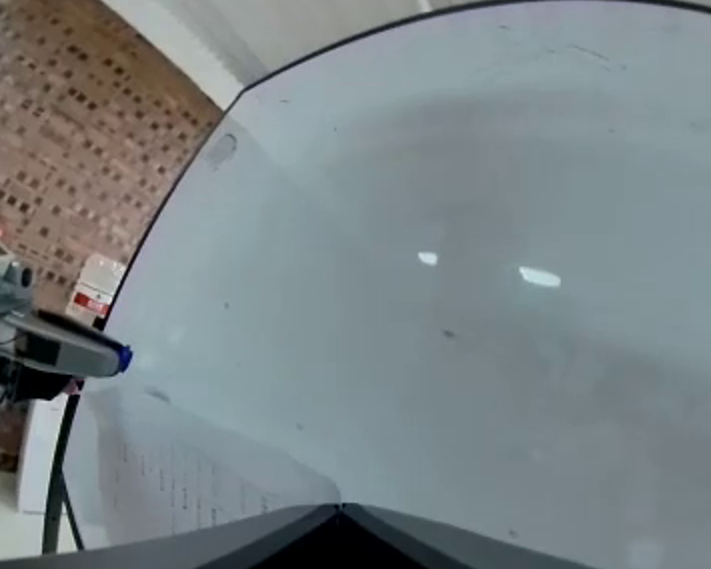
Ranking pixel 585,439 and pixel 469,113 by distance from the camera, which comes out farther? Answer in a sentence.
Pixel 469,113 is farther.
Find the depth of pixel 295,333. Give it in mm. No need to be exact. Tell me briefly.
Approximately 196 mm.
In this picture, how far from the camera is pixel 85,227? Give it in mm. No need to be exact. Answer in a sentence.
Its depth is about 1209 mm.
Along the viewing direction, how far away is pixel 433,85? Give it in mm. No need to be exact. Answer in a sentence.
The camera is 257 mm from pixel 433,85.
From the camera's viewpoint, is pixel 375,291 closer in than pixel 303,135?
Yes.
